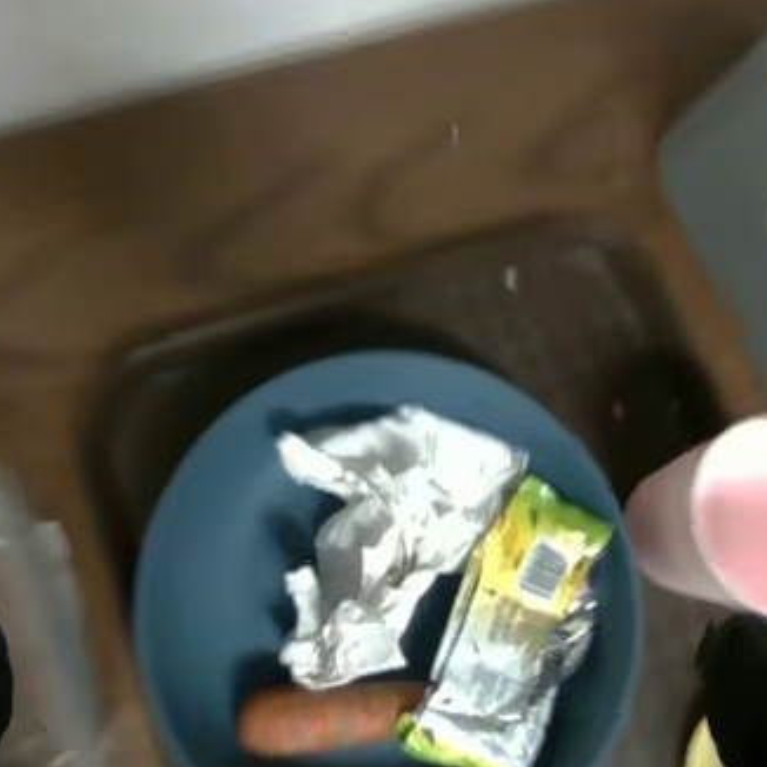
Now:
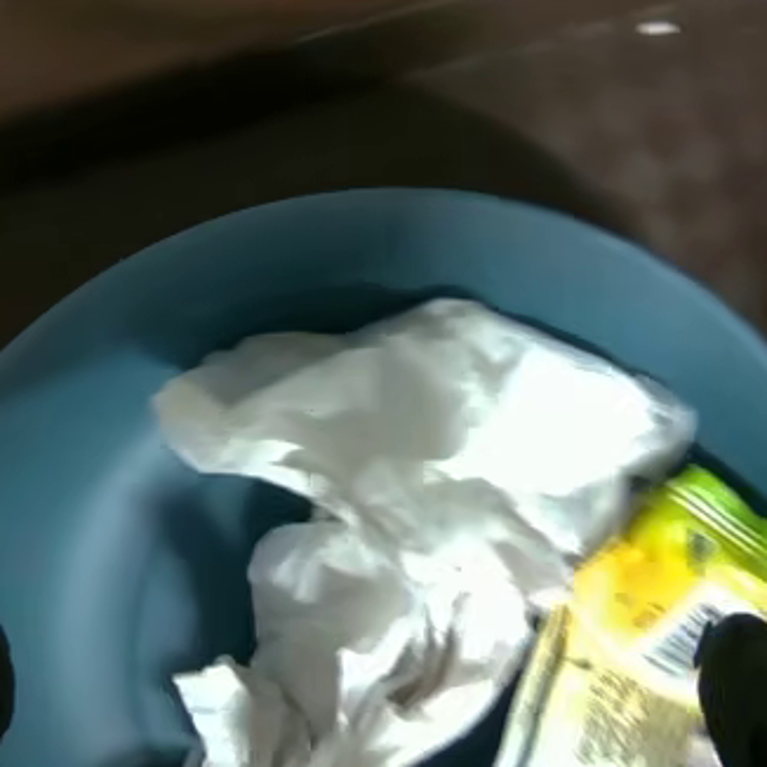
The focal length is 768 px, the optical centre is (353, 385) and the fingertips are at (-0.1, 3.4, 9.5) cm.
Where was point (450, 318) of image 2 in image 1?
[411, 413]
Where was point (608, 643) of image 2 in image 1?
[502, 578]
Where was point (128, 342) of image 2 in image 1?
[262, 424]
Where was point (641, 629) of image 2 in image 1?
[516, 567]
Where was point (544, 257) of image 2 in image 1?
[448, 383]
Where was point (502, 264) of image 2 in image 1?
[435, 387]
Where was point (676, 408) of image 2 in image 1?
[519, 451]
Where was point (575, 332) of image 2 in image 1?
[470, 418]
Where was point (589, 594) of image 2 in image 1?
[489, 550]
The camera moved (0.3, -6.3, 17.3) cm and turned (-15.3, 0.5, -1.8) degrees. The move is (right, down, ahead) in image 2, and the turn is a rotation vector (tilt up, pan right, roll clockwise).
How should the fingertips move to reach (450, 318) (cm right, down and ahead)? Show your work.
In image 1: (411, 413)
Lens distortion: small
Corrected for the turn = (411, 413) rotated by (15.3, -0.5, 1.8) degrees = (408, 207)
Parallax in y = 207 - 318 = -111 px
Pixels from centre = 207 - 385 = -178 px
Depth = (focal length * move down - pixels from centre * move ahead) / parallax = (768 * (-6.3) - (-178) * 17.3) / (-111) = (-4838.4 - (-3079.4)) / (-111) = -1759 / (-111) = 15.8 cm
Right of the camera = (x - centre x) * depth / focal length = (450 - 353) * 15.8 / 768 = 2.0 cm
Down from the camera = (y - centre y) * depth / focal length = (318 - 385) * 15.8 / 768 = -1.4 cm
From the fingertips = (right, down, depth) - fingertips = (2.0, -1.4, 15.8) - (-0.1, 3.4, 9.5) = (2.1, -4.8, 6.3) cm
Between the fingers? no
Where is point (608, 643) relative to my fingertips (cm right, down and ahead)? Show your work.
In image 1: (502, 578)
Lens distortion: small
Corrected for the turn = (502, 578) rotated by (15.3, -0.5, 1.8) degrees = (488, 373)
Parallax in y = 373 - 643 = -270 px
Pixels from centre = 373 - 385 = -12 px
Depth = (focal length * move down - pixels from centre * move ahead) / parallax = (768 * (-6.3) - (-12) * 17.3) / (-270) = (-4838.4 - (-207.6)) / (-270) = -4630.8 / (-270) = 17.2 cm
Right of the camera = (x - centre x) * depth / focal length = (608 - 353) * 17.2 / 768 = 5.7 cm
Down from the camera = (y - centre y) * depth / focal length = (643 - 385) * 17.2 / 768 = 5.8 cm
From the fingertips = (right, down, depth) - fingertips = (5.7, 5.8, 17.2) - (-0.1, 3.4, 9.5) = (5.8, 2.4, 7.7) cm
Between the fingers? no
